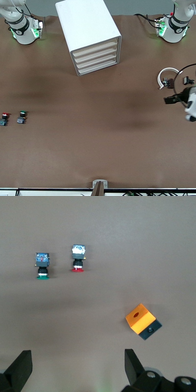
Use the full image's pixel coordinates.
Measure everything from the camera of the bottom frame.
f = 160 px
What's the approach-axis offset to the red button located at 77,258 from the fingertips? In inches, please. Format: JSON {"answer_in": 12.1}
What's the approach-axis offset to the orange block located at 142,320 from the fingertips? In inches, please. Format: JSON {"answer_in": 11.4}
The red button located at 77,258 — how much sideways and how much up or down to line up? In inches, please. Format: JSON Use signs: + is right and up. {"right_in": -0.7, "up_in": 5.1}
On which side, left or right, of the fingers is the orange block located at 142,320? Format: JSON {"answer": "right"}
